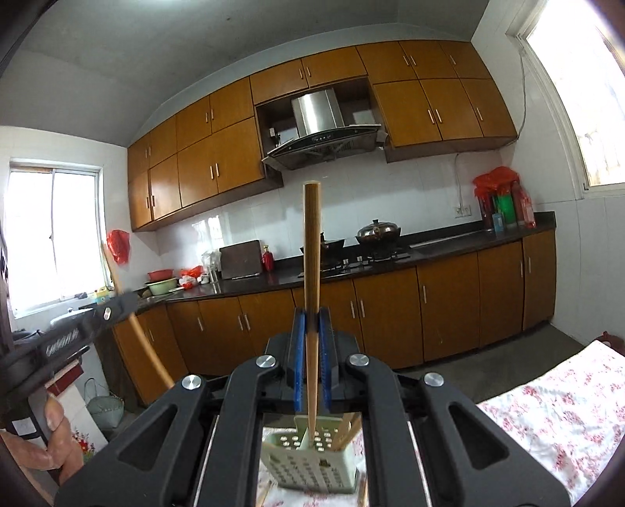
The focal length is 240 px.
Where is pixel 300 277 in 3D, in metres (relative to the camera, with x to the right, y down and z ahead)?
(-0.072, 0.150, 1.512)

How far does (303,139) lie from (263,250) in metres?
1.009

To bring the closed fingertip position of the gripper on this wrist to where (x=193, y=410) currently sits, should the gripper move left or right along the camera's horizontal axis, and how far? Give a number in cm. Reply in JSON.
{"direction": "left", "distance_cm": 3.4}

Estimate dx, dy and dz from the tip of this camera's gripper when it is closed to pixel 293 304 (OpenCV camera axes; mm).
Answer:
(-116, 276, 1316)

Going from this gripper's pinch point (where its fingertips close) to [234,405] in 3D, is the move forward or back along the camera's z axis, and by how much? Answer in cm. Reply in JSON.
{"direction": "back", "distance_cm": 7.5}

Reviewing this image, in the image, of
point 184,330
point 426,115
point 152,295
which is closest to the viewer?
point 426,115

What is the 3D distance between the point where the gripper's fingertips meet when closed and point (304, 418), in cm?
24.2

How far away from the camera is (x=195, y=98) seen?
66.91 inches

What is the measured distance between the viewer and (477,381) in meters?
0.988

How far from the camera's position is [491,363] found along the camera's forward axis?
107.6 centimetres

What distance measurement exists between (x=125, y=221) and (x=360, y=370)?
2.684m

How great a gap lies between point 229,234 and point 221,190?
53.0 centimetres

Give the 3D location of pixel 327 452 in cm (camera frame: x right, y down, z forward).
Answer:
(1.8, 22.9, 20.6)

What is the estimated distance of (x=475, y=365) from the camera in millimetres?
1130

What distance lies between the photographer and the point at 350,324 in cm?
138.4

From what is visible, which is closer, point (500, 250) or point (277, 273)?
point (500, 250)

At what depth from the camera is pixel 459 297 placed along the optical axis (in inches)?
48.47

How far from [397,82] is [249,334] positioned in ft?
6.838

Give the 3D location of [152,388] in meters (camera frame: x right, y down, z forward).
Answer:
(-1.206, 1.020, 1.305)

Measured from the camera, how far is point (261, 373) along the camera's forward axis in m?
0.069

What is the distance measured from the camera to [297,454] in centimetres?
21.7

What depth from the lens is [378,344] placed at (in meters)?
1.361

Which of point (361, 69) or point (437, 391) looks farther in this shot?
point (361, 69)

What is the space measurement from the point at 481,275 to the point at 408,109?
1196 mm

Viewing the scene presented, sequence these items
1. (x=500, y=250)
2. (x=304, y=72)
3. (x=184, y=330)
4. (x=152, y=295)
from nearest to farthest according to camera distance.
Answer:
(x=500, y=250), (x=304, y=72), (x=184, y=330), (x=152, y=295)

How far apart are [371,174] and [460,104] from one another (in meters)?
0.943

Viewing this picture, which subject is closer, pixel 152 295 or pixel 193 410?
pixel 193 410
